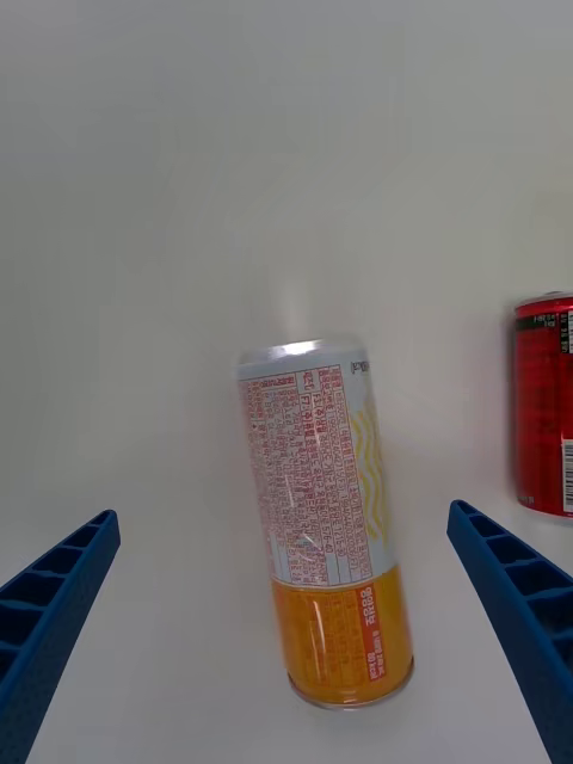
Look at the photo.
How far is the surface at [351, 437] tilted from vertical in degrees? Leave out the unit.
79
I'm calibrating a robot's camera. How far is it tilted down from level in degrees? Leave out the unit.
74
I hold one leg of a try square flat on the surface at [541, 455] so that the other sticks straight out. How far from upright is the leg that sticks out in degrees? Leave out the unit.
81
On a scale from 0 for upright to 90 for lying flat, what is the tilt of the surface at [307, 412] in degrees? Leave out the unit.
69
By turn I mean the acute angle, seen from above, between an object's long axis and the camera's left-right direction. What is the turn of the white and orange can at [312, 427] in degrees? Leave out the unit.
81
